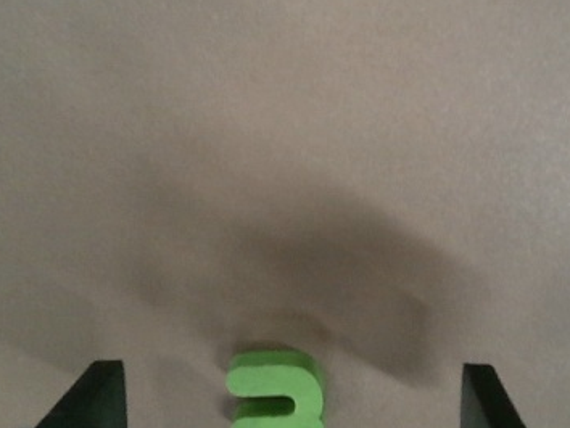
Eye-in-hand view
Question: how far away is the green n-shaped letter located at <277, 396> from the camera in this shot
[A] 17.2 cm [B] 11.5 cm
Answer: A

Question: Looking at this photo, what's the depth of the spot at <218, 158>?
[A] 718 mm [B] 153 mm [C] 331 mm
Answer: B

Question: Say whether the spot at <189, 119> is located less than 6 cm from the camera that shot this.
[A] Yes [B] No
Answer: B

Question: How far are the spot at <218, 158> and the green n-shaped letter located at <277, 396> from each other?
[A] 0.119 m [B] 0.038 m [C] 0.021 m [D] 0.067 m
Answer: D

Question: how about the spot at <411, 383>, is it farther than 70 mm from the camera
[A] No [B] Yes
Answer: B

